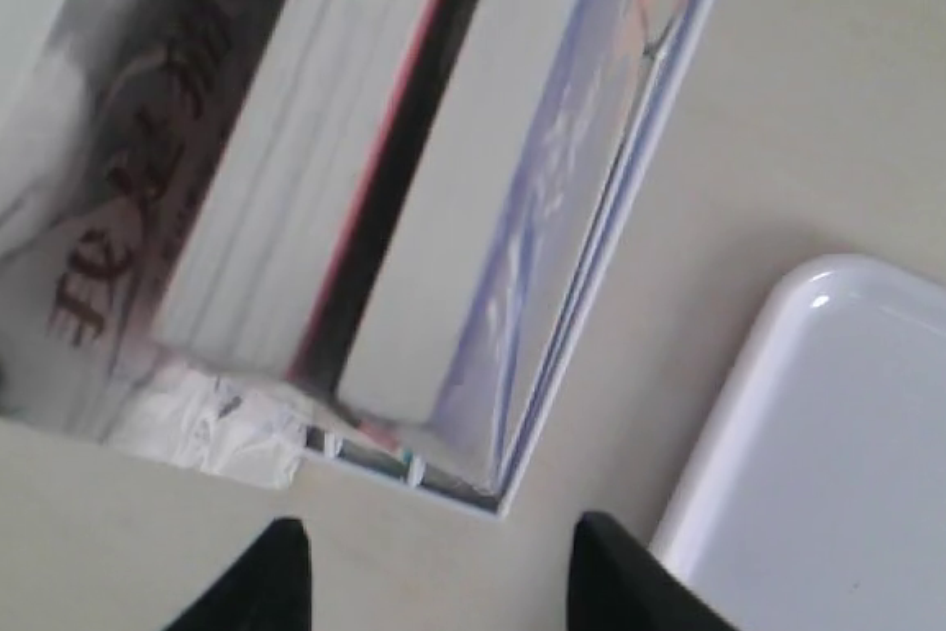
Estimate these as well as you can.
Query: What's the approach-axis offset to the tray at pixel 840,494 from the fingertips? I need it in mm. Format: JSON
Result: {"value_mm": 144}
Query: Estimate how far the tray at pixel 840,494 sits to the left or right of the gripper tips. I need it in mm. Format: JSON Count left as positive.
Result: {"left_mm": -138}
